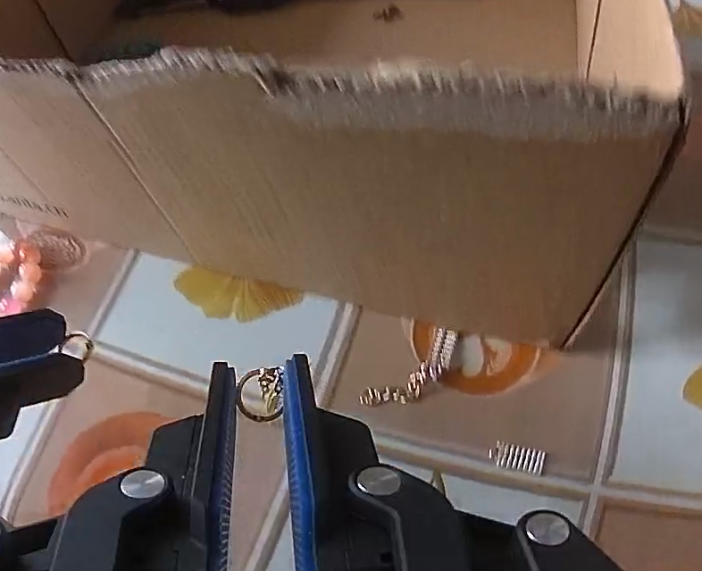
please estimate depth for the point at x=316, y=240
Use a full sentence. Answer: The range from the camera to the point at x=316, y=240 is 15.9 centimetres.
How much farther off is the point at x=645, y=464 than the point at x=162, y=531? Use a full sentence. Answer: The distance from the camera to the point at x=645, y=464 exceeds that to the point at x=162, y=531 by 8.1 centimetres.
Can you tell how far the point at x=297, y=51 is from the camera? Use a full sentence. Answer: The camera's distance to the point at x=297, y=51 comes out to 26.4 centimetres.
